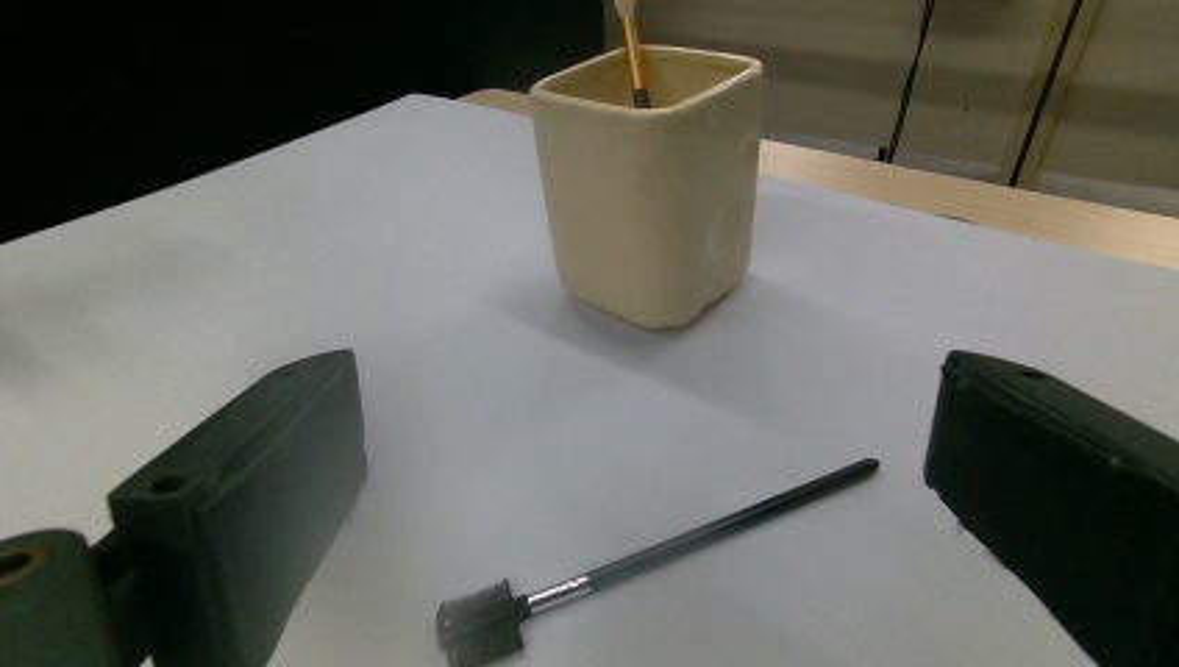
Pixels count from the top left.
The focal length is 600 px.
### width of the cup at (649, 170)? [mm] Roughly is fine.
97 millimeters.

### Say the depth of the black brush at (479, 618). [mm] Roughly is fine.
188 millimeters.

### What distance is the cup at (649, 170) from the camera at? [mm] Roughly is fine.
235 millimeters.

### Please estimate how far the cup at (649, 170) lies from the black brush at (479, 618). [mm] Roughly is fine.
170 millimeters.

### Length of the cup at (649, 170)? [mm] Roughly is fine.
137 millimeters.

